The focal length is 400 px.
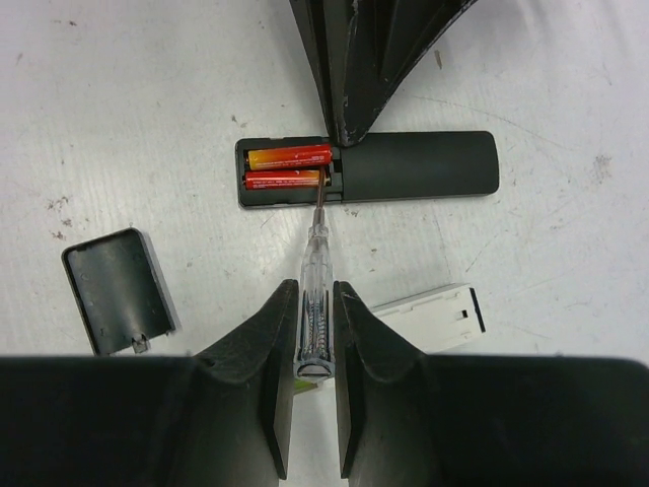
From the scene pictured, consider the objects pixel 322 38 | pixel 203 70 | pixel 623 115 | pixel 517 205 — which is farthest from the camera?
pixel 623 115

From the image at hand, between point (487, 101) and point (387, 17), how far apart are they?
110mm

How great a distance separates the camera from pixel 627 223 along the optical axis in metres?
0.259

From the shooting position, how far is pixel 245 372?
0.068 metres

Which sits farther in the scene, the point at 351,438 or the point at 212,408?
the point at 351,438

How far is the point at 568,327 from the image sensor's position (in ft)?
0.799

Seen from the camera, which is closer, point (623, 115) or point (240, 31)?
point (240, 31)

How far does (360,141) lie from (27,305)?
0.618ft

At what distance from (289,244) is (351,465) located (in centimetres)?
14.9

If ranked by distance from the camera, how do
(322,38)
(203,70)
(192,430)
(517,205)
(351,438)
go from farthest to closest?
(517,205)
(203,70)
(322,38)
(351,438)
(192,430)

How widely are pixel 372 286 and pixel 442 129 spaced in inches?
4.15

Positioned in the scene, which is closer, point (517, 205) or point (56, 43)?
point (56, 43)

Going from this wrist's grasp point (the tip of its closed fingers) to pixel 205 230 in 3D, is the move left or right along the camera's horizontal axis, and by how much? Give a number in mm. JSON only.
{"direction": "left", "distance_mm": 59}

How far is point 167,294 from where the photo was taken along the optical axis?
20.5 centimetres

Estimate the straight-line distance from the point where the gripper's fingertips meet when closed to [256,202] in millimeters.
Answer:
77

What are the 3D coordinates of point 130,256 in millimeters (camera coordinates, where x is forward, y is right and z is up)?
(199, -96, -7)

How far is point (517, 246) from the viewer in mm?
243

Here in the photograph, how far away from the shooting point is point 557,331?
242mm

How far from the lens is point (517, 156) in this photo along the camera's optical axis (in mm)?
250

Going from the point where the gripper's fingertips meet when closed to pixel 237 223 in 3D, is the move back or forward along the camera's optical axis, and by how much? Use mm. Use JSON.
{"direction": "forward", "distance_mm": 66}

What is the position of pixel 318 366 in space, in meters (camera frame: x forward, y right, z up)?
(0.118, -0.001, -0.037)

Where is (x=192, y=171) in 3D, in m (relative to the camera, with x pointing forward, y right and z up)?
(0.214, -0.070, 0.038)

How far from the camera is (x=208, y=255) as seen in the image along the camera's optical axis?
0.211 meters

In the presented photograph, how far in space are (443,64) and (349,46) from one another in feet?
0.349

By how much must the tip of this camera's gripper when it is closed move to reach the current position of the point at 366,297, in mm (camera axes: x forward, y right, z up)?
(74, 28, -12)

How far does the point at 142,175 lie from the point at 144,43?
2.93 inches

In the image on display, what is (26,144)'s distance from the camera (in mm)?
201
